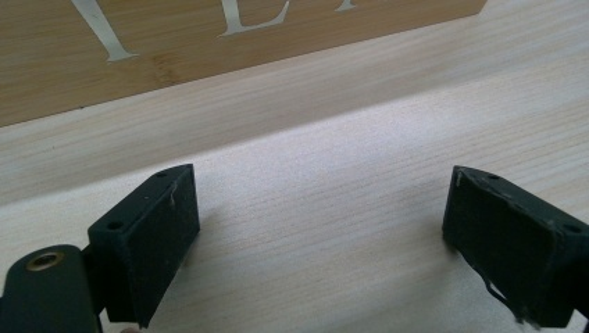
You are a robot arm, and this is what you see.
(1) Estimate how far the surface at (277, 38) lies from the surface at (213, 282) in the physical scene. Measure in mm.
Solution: About 95 millimetres, straight-line.
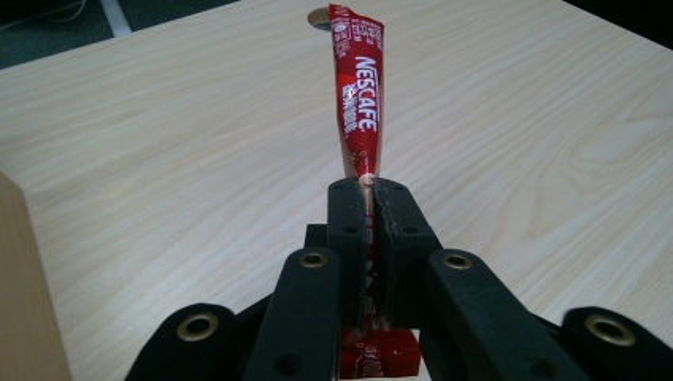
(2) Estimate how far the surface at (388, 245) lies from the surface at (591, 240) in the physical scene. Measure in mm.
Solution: About 196 millimetres, straight-line.
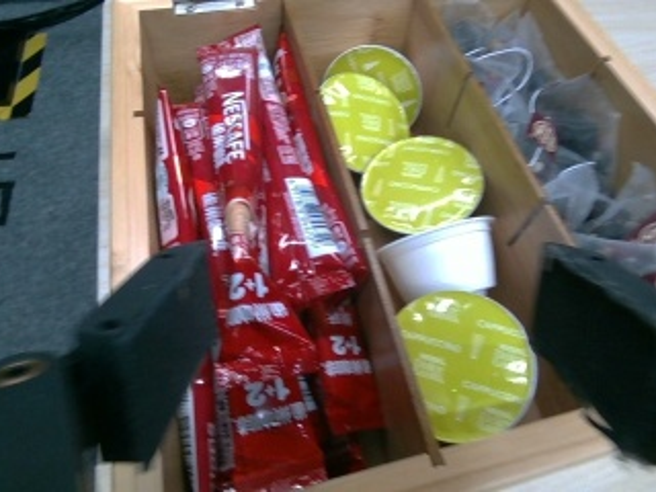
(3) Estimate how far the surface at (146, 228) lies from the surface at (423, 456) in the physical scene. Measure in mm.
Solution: About 109 millimetres, straight-line.
